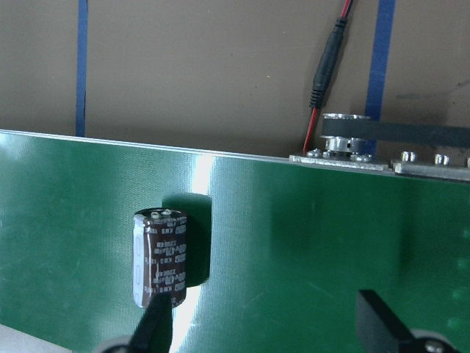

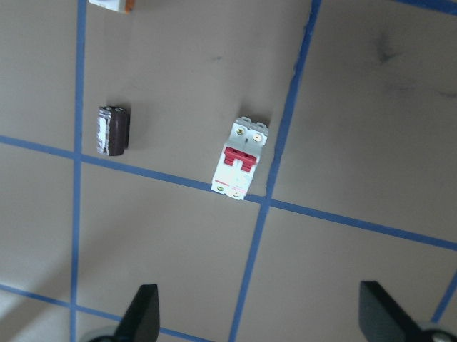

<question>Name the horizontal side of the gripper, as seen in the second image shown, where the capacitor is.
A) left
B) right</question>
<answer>A</answer>
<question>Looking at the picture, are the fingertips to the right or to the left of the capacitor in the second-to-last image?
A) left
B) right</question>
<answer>B</answer>
